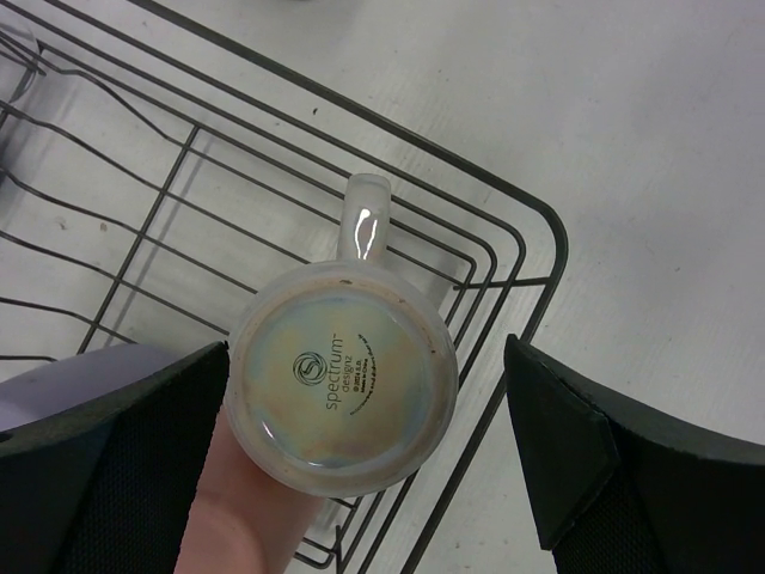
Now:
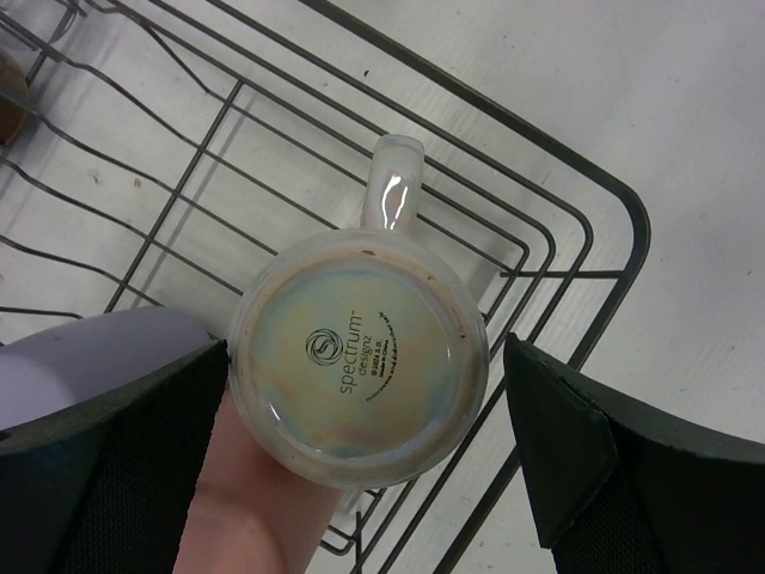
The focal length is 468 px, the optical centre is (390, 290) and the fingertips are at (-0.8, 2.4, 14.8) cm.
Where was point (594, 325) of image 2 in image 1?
[528, 328]
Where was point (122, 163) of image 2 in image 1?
[87, 210]
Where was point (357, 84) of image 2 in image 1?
[304, 126]
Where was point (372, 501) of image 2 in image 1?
[349, 513]
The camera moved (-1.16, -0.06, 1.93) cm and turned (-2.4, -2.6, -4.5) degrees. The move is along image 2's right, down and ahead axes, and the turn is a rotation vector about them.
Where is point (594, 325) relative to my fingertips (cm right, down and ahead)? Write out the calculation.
Match in image 1: (528, 328)
Lens distortion: small
Without the rotation = (528, 328) rotated by (2.4, 2.6, 4.5) degrees = (548, 320)
Shift in x = 548 - 594 = -46 px
Pixels from centre = 548 - 390 = 158 px
Depth = (focal length * move right - pixels from centre * move ahead) / shift = (468 * (-1.16) - 158 * 1.93) / (-46) = (-542.88 - 304.94) / (-46) = -847.82 / (-46) = 18.4 cm
Right of the camera = (x - centre x) * depth / focal length = (594 - 390) * 18.4 / 468 = 8.0 cm
Down from the camera = (y - centre y) * depth / focal length = (325 - 290) * 18.4 / 468 = 1.4 cm
From the fingertips = (right, down, depth) - fingertips = (8.0, 1.4, 18.4) - (-0.8, 2.4, 14.8) = (8.8, -1.0, 3.6) cm
Would closing now pinch that exact spot? no
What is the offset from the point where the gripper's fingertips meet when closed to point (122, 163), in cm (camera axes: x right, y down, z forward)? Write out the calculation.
Match in image 1: (87, 210)
Lens distortion: small
Without the rotation = (87, 210) rotated by (2.4, 2.6, 4.5) degrees = (121, 170)
Shift in y = 170 - 163 = 7 px, too small to triangulate
Depth: about 28.8 cm
Right of the camera: about -16.7 cm
Down from the camera: about -7.9 cm
From the fingertips = (right, down, depth) - fingertips = (-16.7, -7.9, 28.8) - (-0.8, 2.4, 14.8) = (-15.9, -10.3, 14.0) cm
Would closing now pinch that exact spot? no
